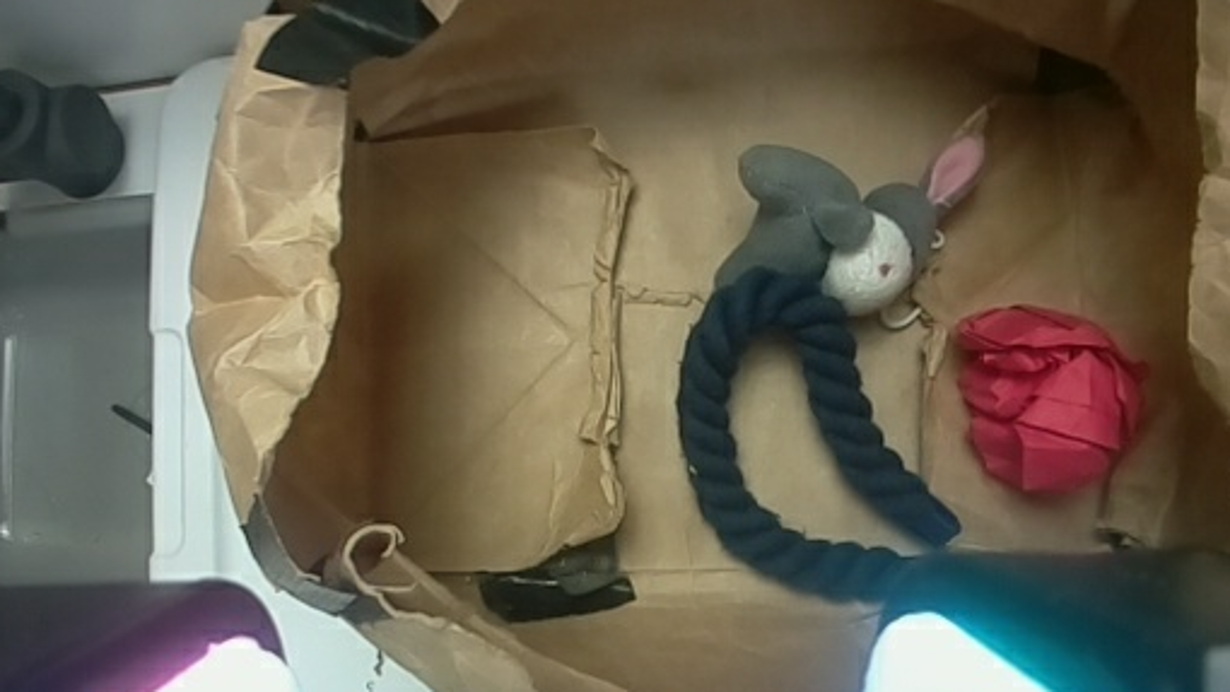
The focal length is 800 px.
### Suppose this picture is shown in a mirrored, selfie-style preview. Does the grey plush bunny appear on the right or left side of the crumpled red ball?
right

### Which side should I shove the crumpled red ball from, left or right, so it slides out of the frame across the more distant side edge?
right

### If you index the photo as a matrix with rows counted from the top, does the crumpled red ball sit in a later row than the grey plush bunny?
yes

